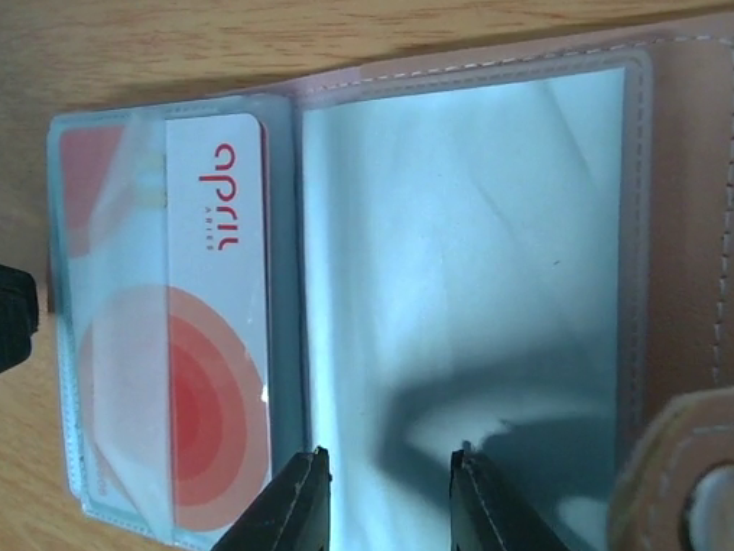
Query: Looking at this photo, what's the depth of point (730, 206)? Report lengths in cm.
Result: 7.6 cm.
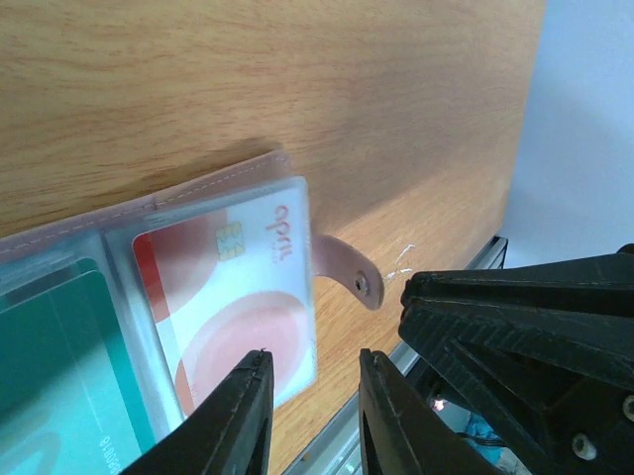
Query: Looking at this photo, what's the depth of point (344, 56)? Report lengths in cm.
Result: 16.7 cm.
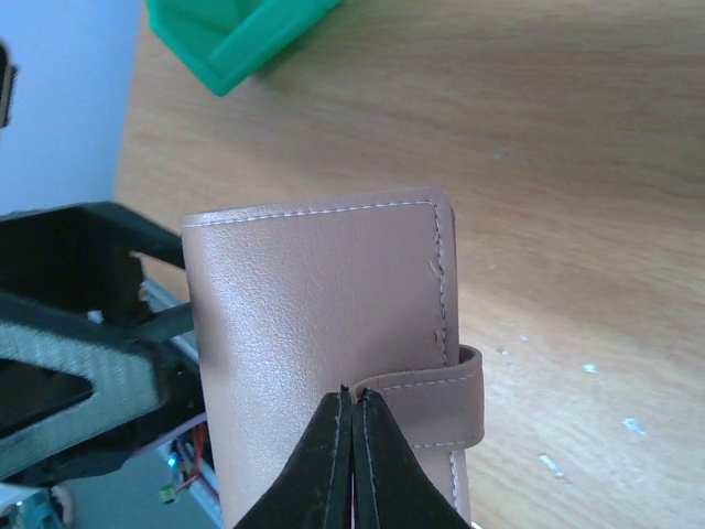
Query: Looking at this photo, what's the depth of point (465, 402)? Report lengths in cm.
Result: 9.4 cm.
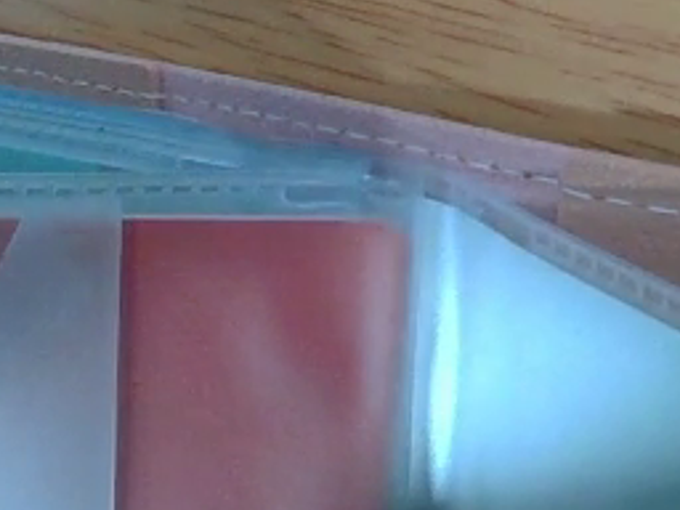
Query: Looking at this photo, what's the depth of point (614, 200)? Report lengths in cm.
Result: 7.6 cm.
